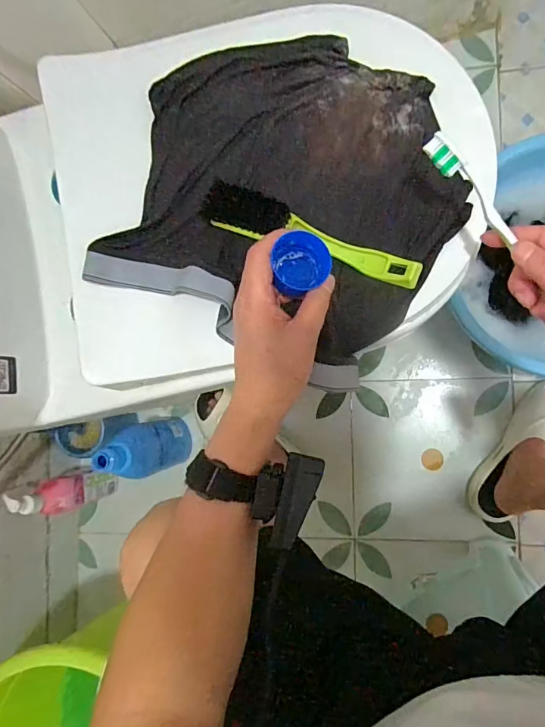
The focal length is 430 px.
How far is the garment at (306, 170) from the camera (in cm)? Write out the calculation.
Edge pixels: (148, 93), (457, 234)
Actual size ≈ 32.1 cm
Size in the image = √((457 − 148)² + (234 − 93)²) = 340 px
Depth = focal length × actual size ÷ size in the image = 430 × 32.1 ÷ 340 = 40.6 cm
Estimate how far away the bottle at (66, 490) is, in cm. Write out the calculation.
Edge pixels: (6, 509), (117, 477)
Actual size ≈ 20.8 cm
Size in the image = √((117 − 6)² + (509 − 477)²) = 116 px
Depth = focal length × actual size ÷ size in the image = 430 × 20.8 ÷ 116 = 77.1 cm
